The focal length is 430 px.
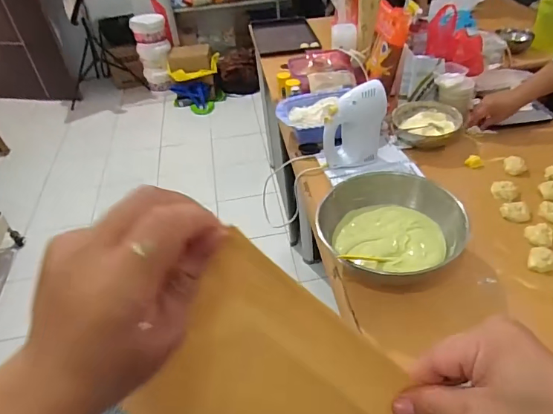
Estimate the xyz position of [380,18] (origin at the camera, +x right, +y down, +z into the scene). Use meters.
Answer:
(0.290, -0.527, 1.187)

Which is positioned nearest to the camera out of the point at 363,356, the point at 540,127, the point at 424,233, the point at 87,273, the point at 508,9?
the point at 87,273

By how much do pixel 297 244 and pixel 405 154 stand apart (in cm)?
89.1

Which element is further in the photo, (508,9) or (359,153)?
(508,9)

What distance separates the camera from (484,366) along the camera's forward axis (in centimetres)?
21.4

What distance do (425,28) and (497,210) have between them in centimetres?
69.5

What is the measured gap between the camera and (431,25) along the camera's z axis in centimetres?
123.3

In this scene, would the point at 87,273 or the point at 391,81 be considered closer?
the point at 87,273

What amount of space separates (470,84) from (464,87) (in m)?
0.02

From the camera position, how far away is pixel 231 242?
0.701 feet

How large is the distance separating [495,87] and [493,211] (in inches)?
19.18

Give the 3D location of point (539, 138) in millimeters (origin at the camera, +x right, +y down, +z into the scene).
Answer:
(680, -178, 1071)

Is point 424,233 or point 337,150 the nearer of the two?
point 424,233

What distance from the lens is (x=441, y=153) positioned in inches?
41.66

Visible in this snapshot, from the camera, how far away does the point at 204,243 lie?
20.3 cm

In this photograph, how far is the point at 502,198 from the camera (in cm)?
89.6

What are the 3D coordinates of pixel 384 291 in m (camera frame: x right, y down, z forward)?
(0.203, 0.158, 0.794)

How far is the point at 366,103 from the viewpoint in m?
0.94

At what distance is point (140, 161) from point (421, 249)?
2.10m

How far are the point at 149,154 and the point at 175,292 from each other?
2506 millimetres

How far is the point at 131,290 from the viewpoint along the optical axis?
0.568 feet

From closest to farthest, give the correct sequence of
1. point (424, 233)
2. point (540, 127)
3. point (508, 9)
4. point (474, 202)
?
point (424, 233), point (474, 202), point (540, 127), point (508, 9)

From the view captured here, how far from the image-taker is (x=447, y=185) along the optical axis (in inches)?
38.01
